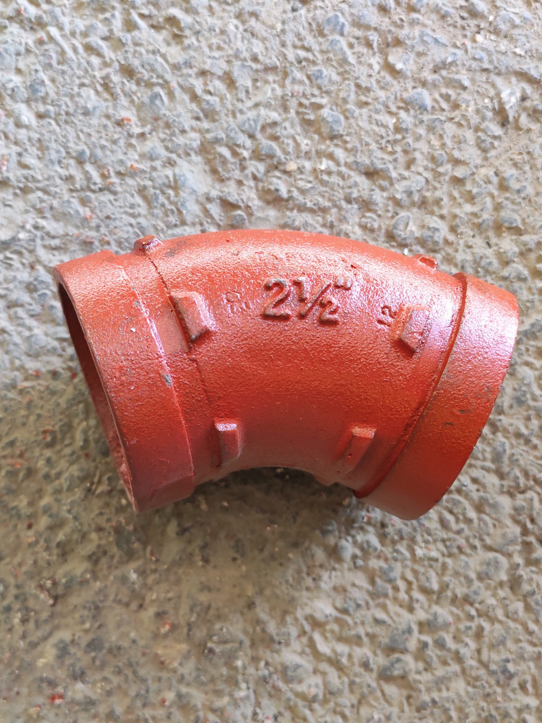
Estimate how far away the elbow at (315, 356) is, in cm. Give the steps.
Edge pixels: (63, 315), (517, 330)
Real size: about 13.6 cm
Size in the image = sqrt((517 - 63)^2 + (330 - 315)^2) = 454 px
Focal length: about 750 px
Distance from the camera = focal length * real size / size in the image = 750 * 13.6 / 454 = 22.5 cm
